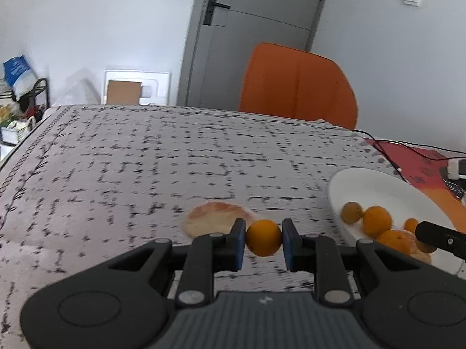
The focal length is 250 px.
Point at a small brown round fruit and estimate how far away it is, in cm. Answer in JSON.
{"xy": [351, 211], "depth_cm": 27.3}
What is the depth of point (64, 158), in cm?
24.9
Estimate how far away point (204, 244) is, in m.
0.092
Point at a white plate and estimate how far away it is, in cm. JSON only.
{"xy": [368, 187], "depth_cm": 33.6}
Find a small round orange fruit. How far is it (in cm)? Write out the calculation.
Position in the image: (264, 235)
Edges: (263, 219), (263, 256)
Size in the image = 256 - 219 = 37 px
Physical size ≈ 2.0 cm
Distance = focal length · physical size / size in the image = 250 · 2.0 / 37 = 13.5 cm
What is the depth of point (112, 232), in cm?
19.1
